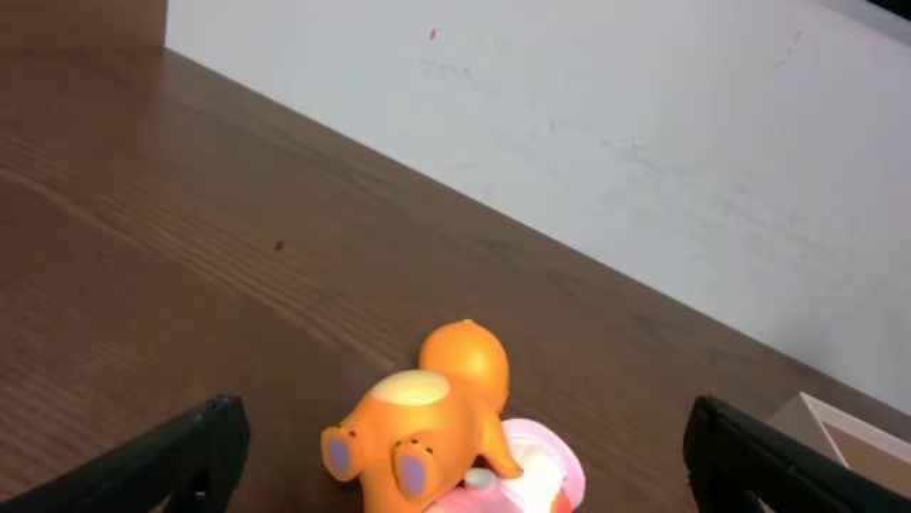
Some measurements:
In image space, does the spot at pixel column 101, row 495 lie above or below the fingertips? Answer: below
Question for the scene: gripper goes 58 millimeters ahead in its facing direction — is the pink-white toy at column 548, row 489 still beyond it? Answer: yep
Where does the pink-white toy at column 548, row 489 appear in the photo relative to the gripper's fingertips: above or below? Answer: below
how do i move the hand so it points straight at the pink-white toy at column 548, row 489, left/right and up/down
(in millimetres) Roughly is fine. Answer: 46 millimeters right, then 138 millimeters down
